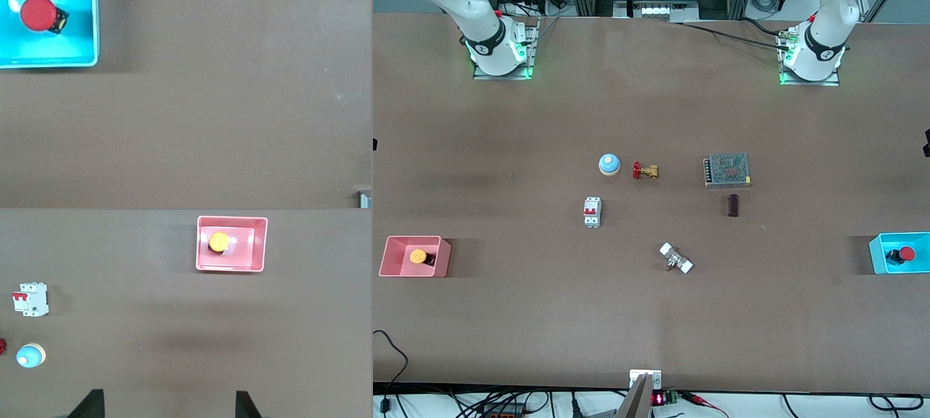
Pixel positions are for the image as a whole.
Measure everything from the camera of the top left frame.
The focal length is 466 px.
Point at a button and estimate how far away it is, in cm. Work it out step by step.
Position in the image: (38, 11)
Endpoints: (31, 30), (52, 2)
Size in pixels = √((52 - 31)² + (30 - 2)²) = 35 px
True size ≈ 3.7 cm
Depth = focal length × true size / size in pixels = 466 × 3.7 / 35 = 49.3 cm
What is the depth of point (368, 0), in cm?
57.1
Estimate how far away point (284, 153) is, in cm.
58.6
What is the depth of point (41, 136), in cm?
58.7
